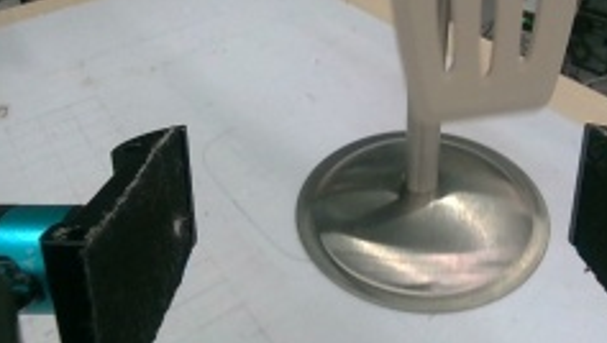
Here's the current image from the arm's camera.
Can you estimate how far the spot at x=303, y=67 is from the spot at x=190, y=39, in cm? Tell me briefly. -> distance from the spot at x=190, y=39 to the spot at x=303, y=67 is roughly 12.8 cm
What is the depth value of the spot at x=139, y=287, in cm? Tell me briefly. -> The estimated depth of the spot at x=139, y=287 from the camera is 8.0 cm.
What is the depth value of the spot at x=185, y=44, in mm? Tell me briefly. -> The z-distance from the camera to the spot at x=185, y=44 is 520 mm.
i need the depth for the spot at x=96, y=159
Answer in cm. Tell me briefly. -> From the lens, the spot at x=96, y=159 is about 39.7 cm away.
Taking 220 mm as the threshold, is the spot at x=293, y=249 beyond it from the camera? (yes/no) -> yes
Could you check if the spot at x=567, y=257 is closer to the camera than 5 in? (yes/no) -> no
